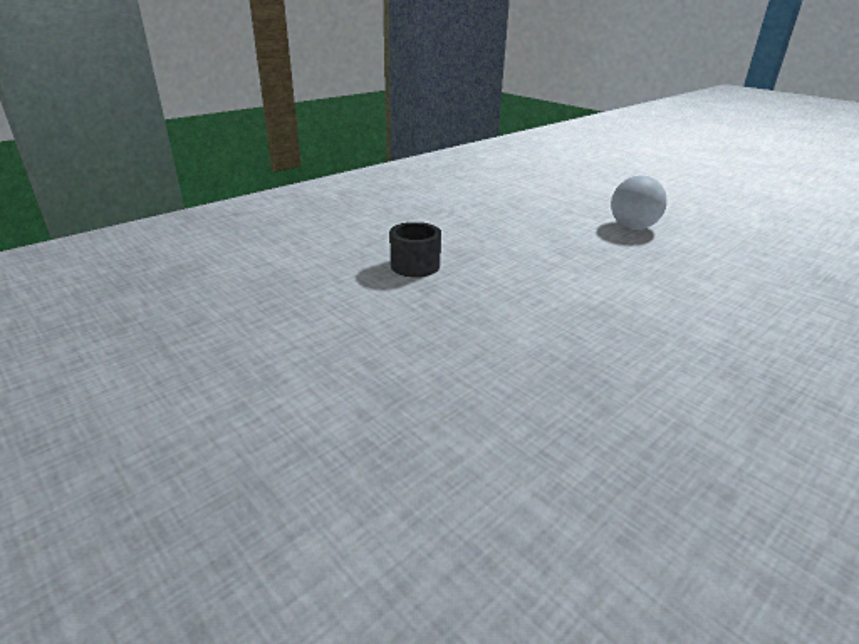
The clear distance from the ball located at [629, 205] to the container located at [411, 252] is 0.156 m.
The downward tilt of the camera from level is 32°.
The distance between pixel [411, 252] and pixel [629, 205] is 0.186 m.
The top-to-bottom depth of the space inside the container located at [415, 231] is 0.022 m.
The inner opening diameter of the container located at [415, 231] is 0.027 m.
